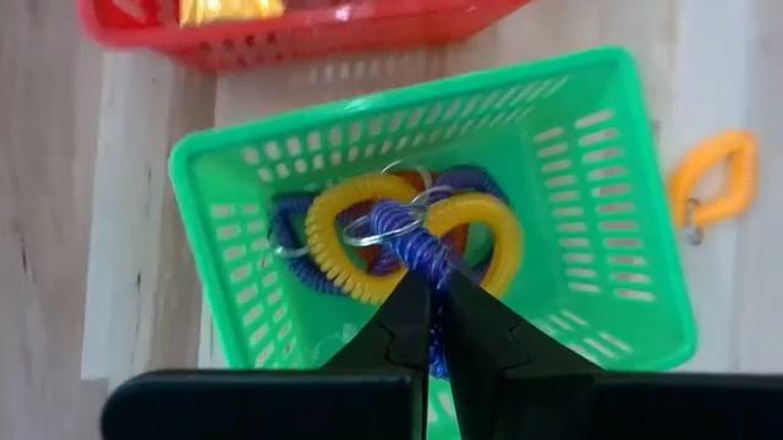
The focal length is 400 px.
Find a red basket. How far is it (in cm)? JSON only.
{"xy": [324, 26], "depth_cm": 12.0}
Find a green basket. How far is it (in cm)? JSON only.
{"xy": [542, 121], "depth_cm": 17.1}
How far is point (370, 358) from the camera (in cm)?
6.1
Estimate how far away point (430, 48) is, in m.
0.180
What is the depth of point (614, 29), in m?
0.196
